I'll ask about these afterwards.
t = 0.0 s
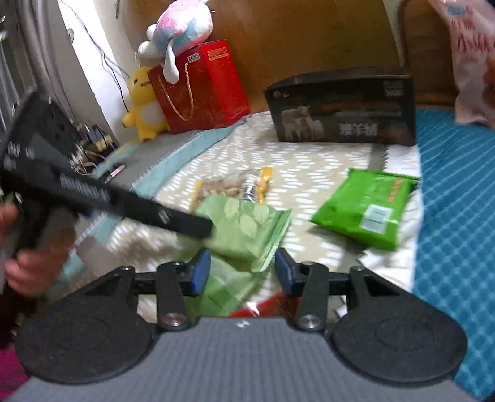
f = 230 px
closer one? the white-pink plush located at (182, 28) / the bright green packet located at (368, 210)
bright green packet
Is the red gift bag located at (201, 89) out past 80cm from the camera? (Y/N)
N
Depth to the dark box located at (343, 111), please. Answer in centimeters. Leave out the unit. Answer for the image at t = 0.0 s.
22.8
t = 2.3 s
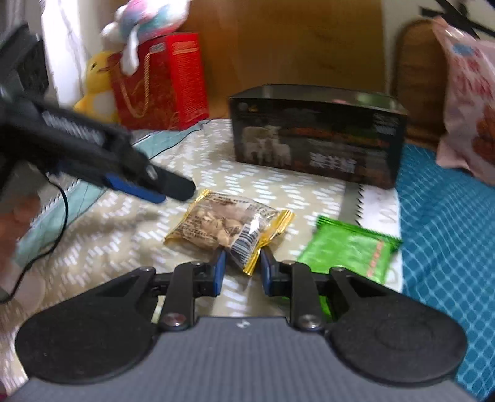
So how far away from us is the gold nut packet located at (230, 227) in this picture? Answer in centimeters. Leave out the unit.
13.2
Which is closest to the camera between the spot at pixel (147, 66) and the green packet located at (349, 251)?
green packet located at (349, 251)
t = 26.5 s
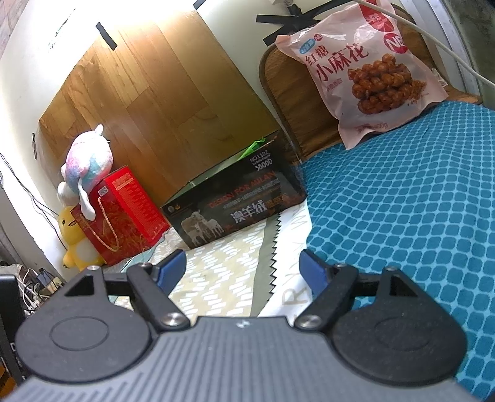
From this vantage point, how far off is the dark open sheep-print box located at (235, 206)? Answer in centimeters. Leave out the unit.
29.9
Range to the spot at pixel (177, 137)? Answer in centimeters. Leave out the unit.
47.4
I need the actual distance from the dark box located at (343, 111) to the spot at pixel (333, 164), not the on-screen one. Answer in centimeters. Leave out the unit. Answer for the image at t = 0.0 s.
6.8
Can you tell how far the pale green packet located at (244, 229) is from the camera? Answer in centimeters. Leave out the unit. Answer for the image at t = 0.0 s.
14.1
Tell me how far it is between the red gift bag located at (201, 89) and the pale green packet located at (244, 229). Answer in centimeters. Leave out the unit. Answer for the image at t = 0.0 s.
39.9
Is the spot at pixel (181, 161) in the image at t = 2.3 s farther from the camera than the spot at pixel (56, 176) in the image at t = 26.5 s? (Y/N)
N
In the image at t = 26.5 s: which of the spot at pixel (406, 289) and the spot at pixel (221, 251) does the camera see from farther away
spot at pixel (221, 251)
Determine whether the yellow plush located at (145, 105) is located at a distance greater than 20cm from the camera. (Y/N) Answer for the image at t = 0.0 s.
Y
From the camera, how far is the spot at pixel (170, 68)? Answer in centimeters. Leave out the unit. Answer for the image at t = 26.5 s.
40.3
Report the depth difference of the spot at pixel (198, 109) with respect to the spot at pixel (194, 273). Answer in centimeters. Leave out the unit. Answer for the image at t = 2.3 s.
35.6
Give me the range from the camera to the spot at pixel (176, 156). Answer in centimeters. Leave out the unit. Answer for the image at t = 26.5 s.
49.9
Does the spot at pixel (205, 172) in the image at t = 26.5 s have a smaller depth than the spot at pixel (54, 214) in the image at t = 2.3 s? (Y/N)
N
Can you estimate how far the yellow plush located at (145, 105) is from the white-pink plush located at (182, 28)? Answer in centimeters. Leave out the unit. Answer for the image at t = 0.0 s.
27.0
